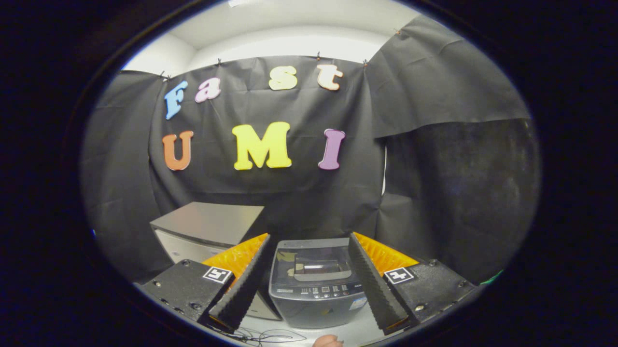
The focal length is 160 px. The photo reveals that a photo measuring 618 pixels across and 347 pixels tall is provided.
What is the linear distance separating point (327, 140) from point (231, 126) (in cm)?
62.2

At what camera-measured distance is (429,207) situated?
601mm

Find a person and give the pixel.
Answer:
(326, 341)

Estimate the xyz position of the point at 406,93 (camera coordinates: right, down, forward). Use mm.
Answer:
(464, -473, 560)

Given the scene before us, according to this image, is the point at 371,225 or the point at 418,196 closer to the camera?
the point at 418,196

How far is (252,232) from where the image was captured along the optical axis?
17.71 inches

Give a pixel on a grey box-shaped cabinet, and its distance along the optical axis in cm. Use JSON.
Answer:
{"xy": [207, 231], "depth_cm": 34.8}

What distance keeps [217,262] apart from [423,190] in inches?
33.56

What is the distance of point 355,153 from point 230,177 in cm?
82.2

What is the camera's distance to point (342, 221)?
1.047m

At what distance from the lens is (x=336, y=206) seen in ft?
3.459

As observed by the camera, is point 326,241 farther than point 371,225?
No

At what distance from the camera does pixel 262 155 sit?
89.2cm

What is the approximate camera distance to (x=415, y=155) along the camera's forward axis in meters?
0.679

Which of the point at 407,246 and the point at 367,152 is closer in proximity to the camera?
the point at 407,246

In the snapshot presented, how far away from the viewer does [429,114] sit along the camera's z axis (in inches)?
18.44

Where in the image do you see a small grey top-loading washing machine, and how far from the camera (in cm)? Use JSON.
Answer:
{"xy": [316, 284], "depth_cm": 41.2}

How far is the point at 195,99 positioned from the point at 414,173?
1.508 meters

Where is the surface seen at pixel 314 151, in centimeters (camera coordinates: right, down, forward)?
(0.7, -17.2, 96.2)

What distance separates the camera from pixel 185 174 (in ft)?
2.665
